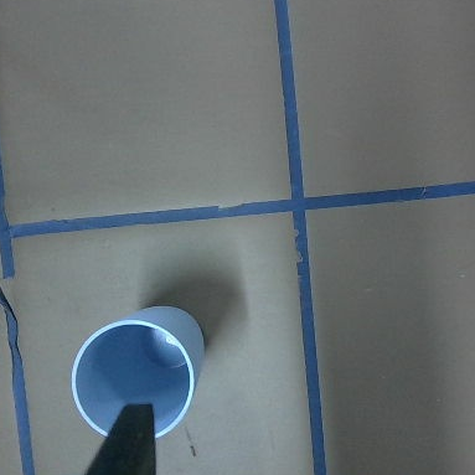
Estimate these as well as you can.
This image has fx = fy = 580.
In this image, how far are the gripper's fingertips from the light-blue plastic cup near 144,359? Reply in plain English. Straight-line range from the fingertips to the light-blue plastic cup near 144,359: 13.2 in.
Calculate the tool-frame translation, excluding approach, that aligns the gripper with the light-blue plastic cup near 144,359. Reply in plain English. To line the gripper up with the light-blue plastic cup near 144,359 in its own frame, it should move 4.9 in to the left and 3.8 in down.
